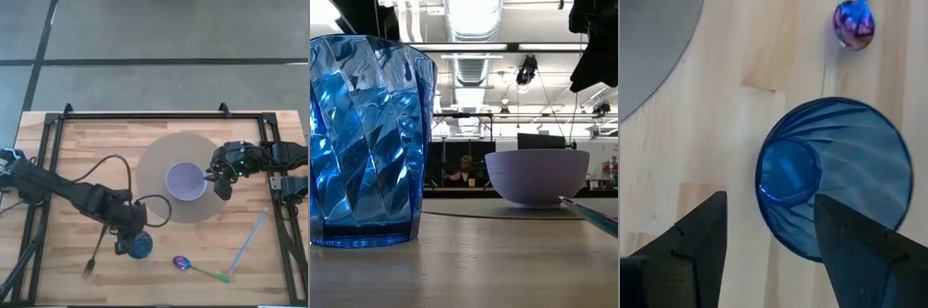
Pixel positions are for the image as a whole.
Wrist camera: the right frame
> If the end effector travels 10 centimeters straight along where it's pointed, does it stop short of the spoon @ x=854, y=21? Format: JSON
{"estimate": true}
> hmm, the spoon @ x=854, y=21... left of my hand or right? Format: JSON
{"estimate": "right"}
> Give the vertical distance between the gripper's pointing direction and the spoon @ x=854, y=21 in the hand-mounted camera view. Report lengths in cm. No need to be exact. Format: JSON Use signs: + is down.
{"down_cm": -8}
